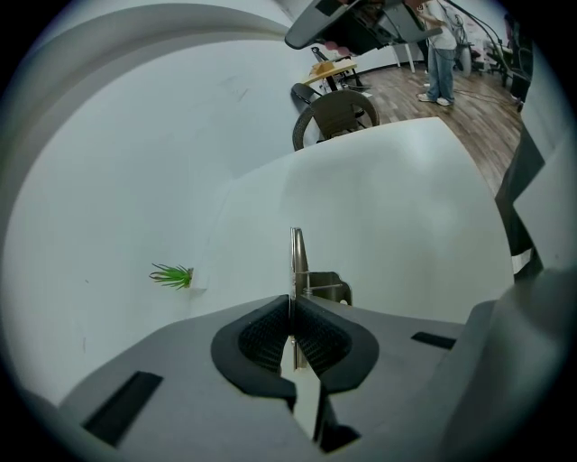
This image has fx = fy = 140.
How far does the camera sit from the spot at pixel x=203, y=229? Reply in plain English. Estimated at 39.4 cm.
Identify the one closer to the camera: the spot at pixel x=288, y=223 or the spot at pixel x=310, y=113. Reply in plain English. The nearer one is the spot at pixel x=288, y=223.
By what amount is the spot at pixel x=336, y=152 deeper than the spot at pixel x=379, y=250? Reply in plain English. About 10.2 cm.
